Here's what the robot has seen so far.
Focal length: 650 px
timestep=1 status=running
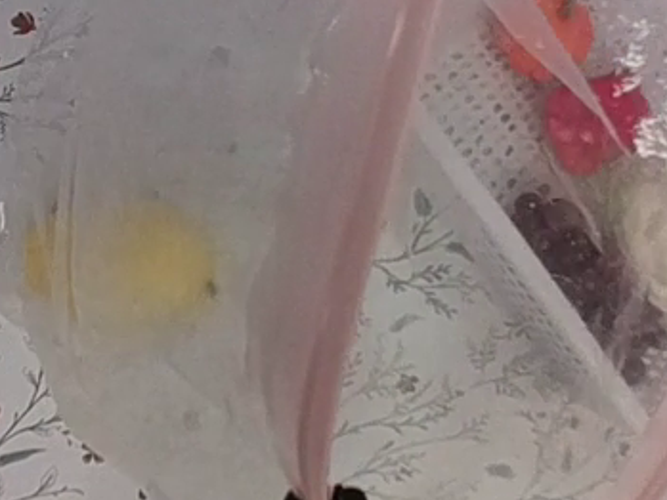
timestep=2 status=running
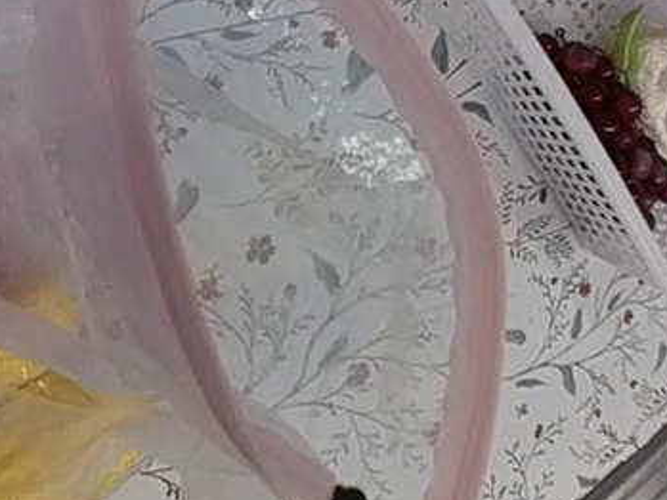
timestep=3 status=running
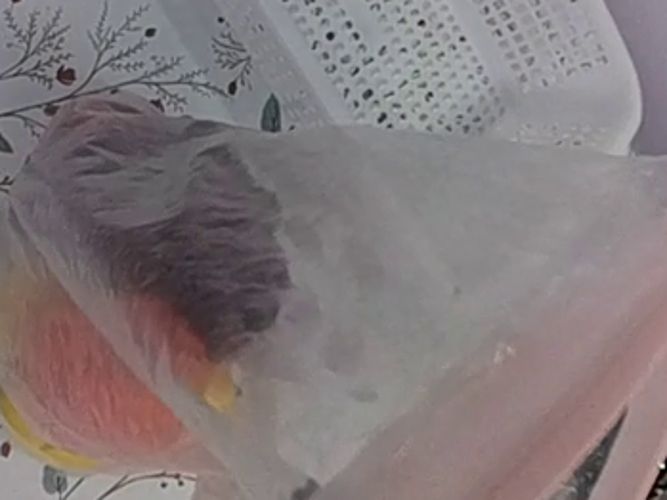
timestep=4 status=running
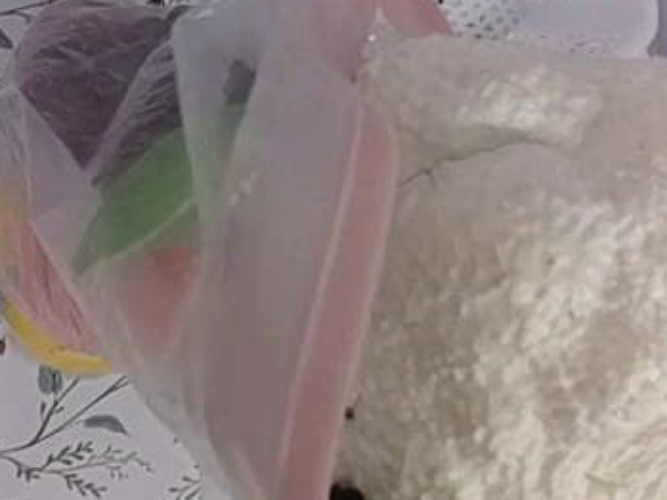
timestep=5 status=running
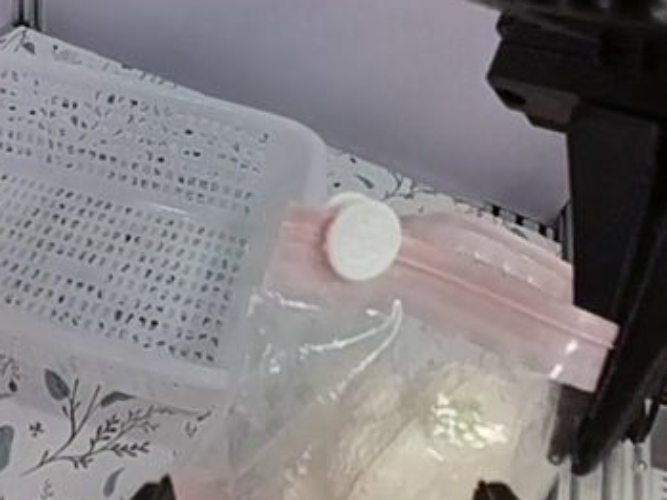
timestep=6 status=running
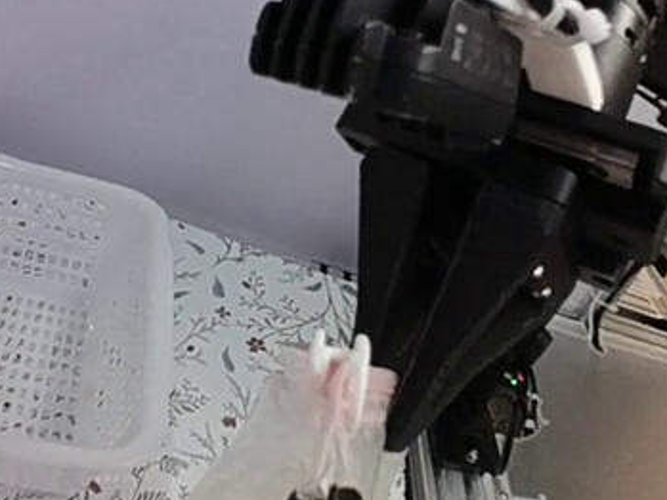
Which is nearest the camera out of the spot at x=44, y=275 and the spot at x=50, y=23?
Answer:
spot at x=44, y=275
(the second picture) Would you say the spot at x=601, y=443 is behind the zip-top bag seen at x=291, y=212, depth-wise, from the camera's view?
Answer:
Yep
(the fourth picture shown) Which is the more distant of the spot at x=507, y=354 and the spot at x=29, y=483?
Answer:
spot at x=29, y=483
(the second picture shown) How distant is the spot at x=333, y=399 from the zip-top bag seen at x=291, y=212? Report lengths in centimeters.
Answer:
10.9
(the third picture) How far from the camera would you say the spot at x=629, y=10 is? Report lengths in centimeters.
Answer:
61.4
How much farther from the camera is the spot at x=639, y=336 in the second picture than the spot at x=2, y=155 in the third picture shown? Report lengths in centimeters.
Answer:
16.7
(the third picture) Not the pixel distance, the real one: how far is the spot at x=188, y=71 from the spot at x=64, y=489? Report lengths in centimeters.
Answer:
25.4
